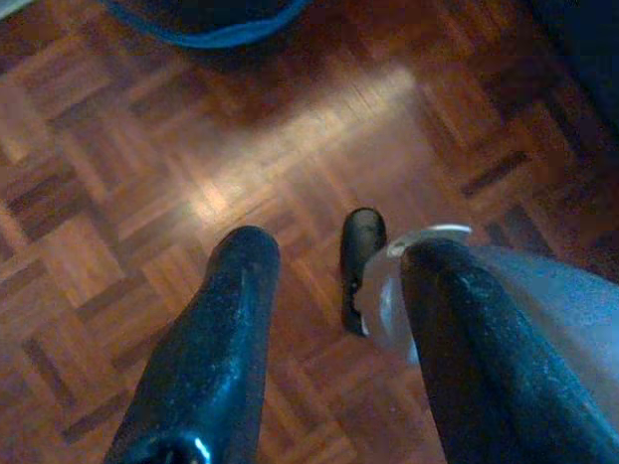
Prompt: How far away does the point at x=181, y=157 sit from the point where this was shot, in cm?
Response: Around 64.4 cm.

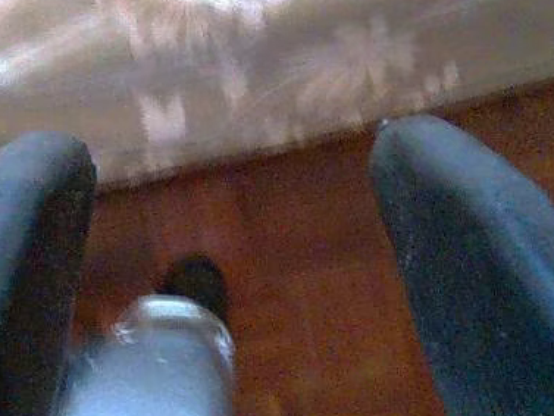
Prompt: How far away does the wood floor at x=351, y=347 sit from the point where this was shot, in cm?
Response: Around 66.2 cm.

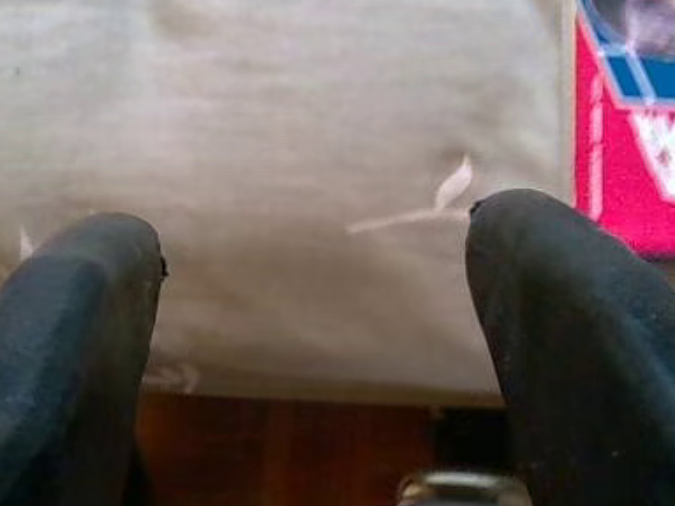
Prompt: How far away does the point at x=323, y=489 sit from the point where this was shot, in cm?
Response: Around 70.8 cm.

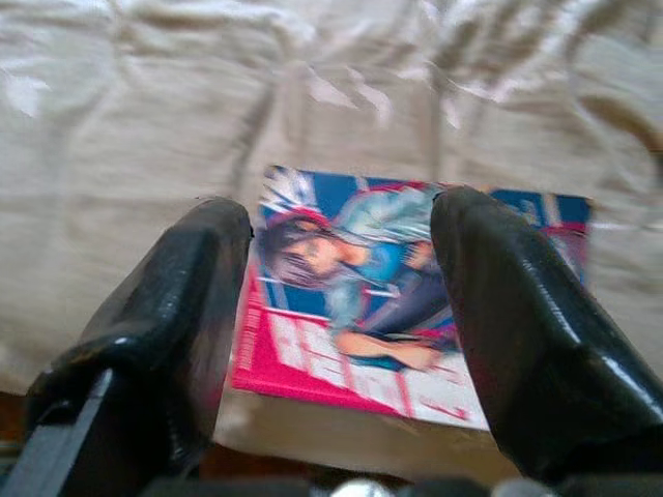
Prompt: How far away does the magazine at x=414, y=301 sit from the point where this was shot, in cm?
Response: Around 24.8 cm.

